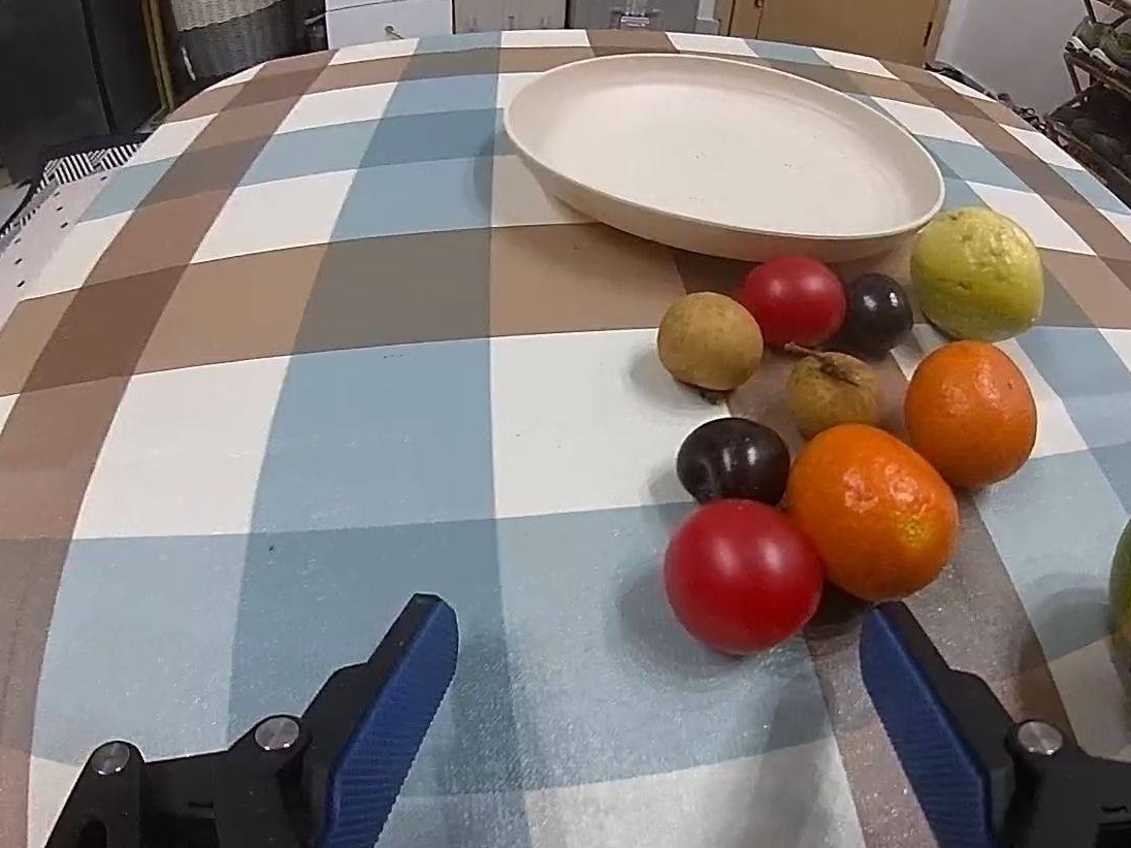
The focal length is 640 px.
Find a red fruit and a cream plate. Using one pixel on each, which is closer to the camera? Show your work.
Red fruit: pixel (738, 573), depth ≈ 13.2 cm
Cream plate: pixel (733, 158), depth ≈ 32.8 cm
Compare the depths: 13.2 < 32.8
Closer: red fruit
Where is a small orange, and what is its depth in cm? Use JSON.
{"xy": [876, 512], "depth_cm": 14.6}
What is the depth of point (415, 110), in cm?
35.9
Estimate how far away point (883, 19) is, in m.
2.182
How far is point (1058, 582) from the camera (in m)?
0.176
